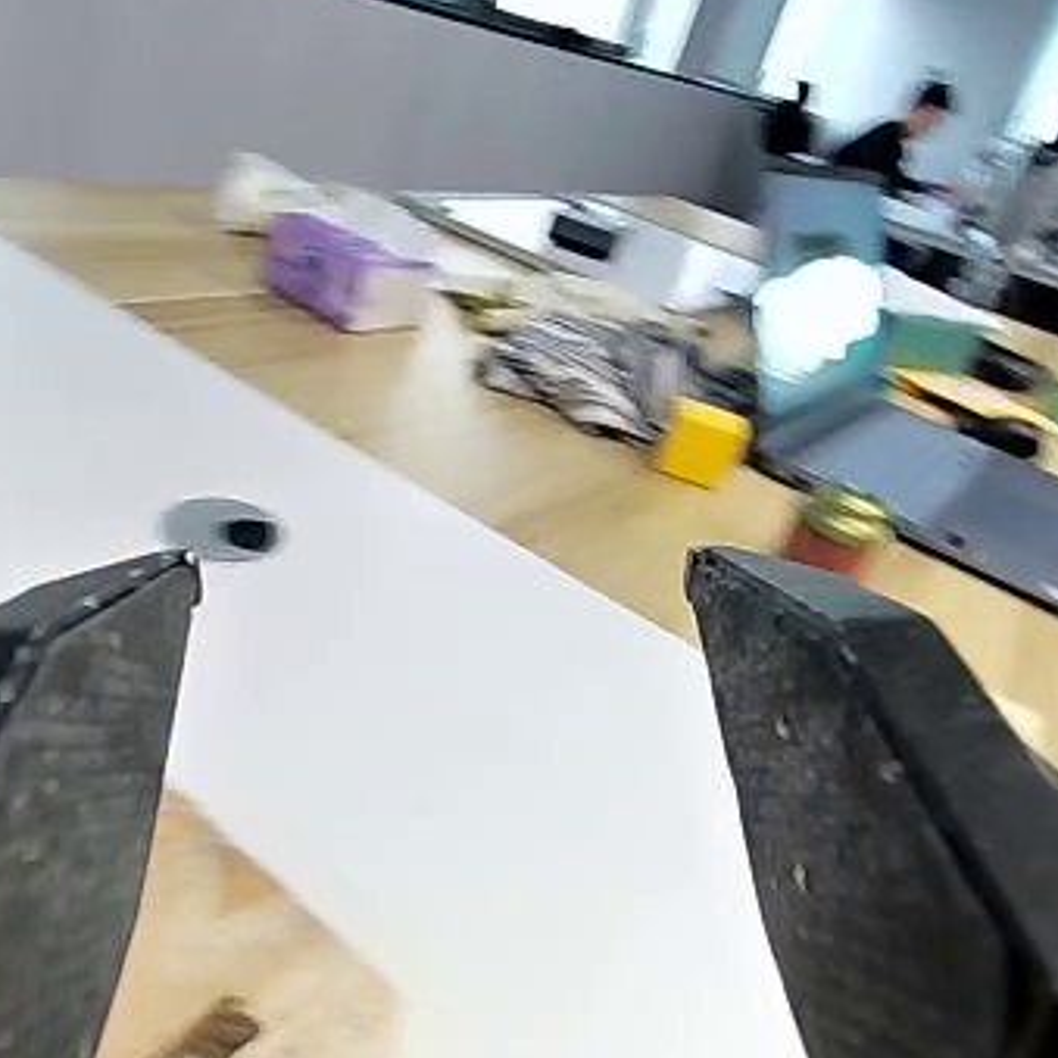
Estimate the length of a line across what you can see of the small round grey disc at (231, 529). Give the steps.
Real size ≈ 6.1 cm
Edge pixels: (160, 529), (279, 529)
Size in pixels = 279 − 160 = 119 px
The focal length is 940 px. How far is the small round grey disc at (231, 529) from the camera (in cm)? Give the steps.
Depth = focal length × real size / size in pixels = 940 × 6.1 / 119 = 48.2 cm
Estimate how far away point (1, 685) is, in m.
0.065
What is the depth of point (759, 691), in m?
0.082
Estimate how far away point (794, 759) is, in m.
0.075
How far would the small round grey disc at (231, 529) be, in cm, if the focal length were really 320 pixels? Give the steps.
Depth = focal length × real size / size in pixels = 320 × 6.1 / 119 = 16.4 cm
